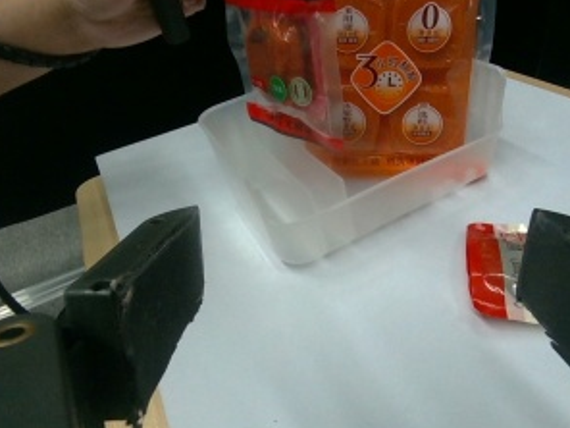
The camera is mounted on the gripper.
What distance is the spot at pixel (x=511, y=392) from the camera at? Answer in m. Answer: approximately 0.221 m
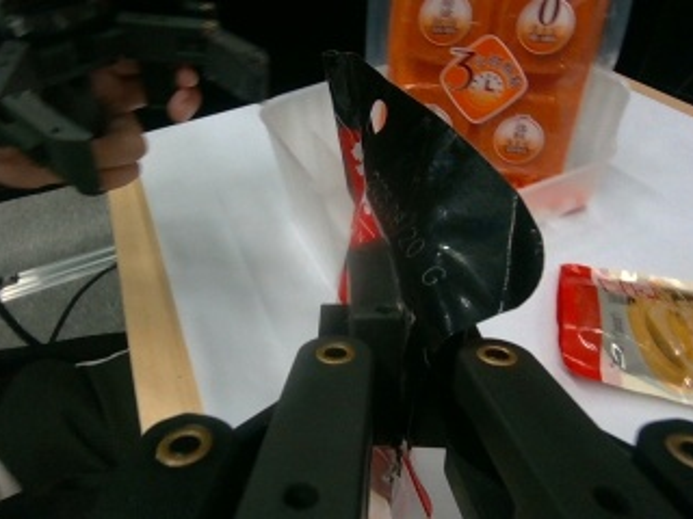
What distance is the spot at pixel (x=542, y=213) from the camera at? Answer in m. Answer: approximately 0.348 m
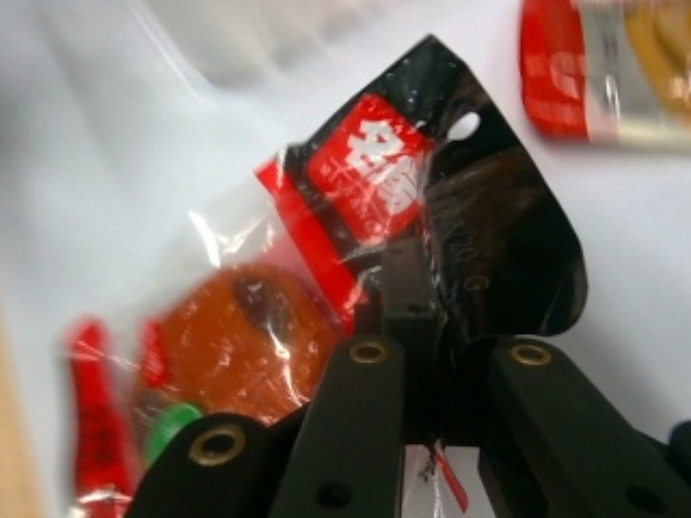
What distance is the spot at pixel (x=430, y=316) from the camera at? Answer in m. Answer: approximately 0.080 m
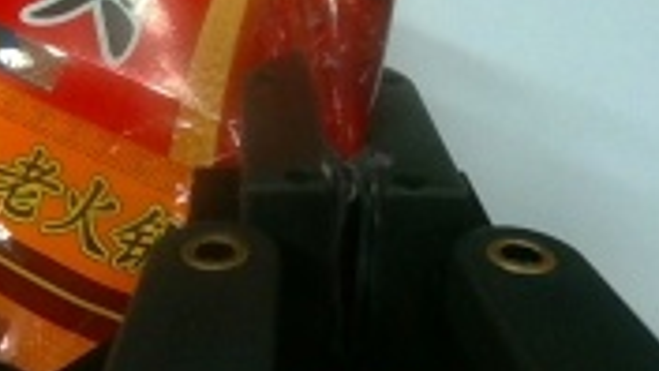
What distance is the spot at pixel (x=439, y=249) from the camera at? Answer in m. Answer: approximately 0.083 m
